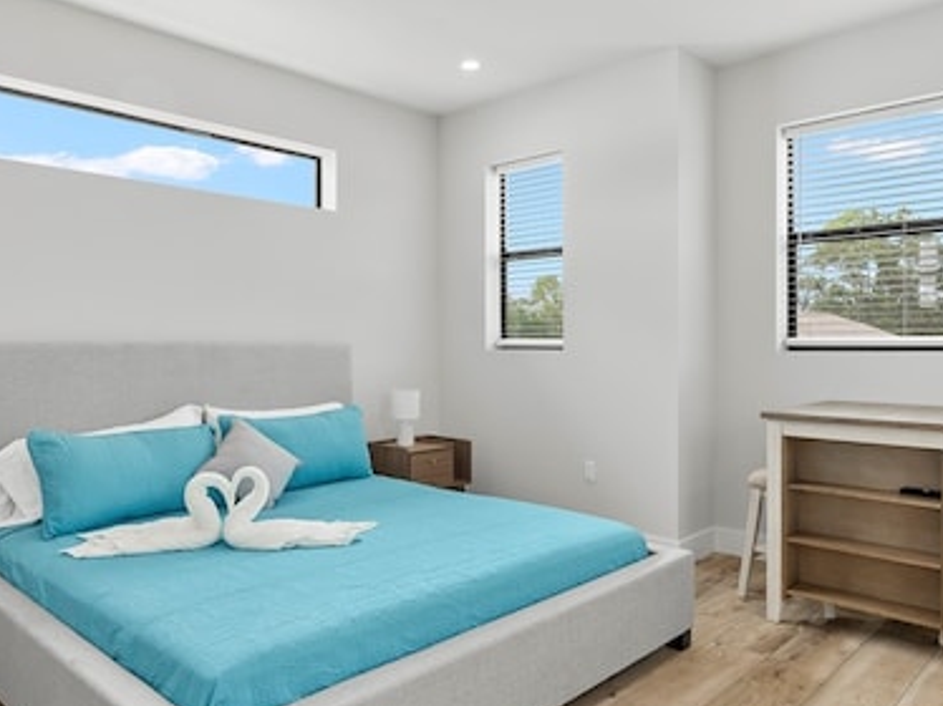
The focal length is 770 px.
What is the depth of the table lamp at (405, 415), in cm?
453.9
